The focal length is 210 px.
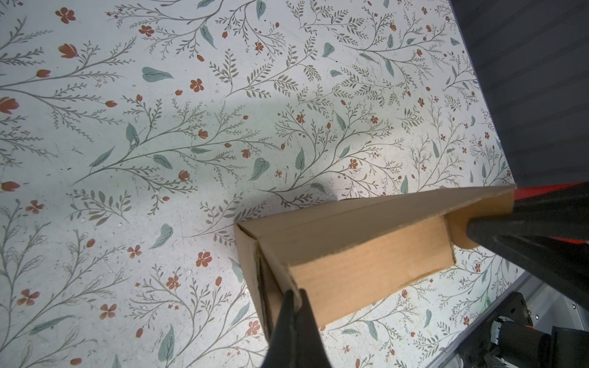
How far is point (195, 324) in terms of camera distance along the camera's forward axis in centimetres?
22.5

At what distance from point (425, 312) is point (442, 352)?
0.221 ft

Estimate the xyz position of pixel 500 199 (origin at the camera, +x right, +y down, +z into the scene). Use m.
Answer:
(0.131, 0.009, 0.132)

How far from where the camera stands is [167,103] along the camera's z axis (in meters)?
0.249

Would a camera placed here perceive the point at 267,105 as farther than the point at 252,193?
Yes

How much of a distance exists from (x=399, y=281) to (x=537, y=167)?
24.52 inches

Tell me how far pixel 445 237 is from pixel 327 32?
0.343m

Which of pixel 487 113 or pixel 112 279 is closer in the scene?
pixel 112 279

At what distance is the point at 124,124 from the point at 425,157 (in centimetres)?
46.1

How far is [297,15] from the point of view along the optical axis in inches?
13.12

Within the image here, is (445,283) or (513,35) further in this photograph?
(513,35)

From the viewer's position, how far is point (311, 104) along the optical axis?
1.043 feet

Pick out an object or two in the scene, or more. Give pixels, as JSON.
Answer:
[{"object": "paper box", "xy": [367, 254]}]

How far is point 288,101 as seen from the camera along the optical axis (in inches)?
12.01

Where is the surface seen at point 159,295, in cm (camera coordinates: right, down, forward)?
(-14.3, 11.0, 21.9)

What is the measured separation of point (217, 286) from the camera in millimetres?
238

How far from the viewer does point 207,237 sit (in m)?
0.242

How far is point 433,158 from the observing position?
0.393 meters
